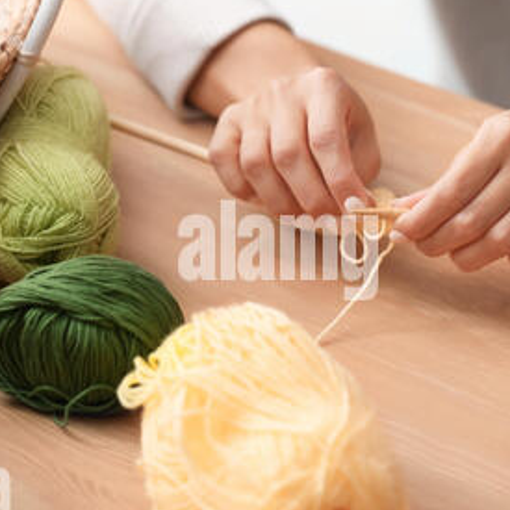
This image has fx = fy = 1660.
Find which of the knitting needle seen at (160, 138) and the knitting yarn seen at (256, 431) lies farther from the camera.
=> The knitting needle.
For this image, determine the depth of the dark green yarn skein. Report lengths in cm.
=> 68.2 cm.
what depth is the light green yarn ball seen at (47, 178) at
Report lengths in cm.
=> 74.6 cm.
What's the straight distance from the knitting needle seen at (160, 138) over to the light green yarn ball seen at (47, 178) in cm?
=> 12.3 cm.
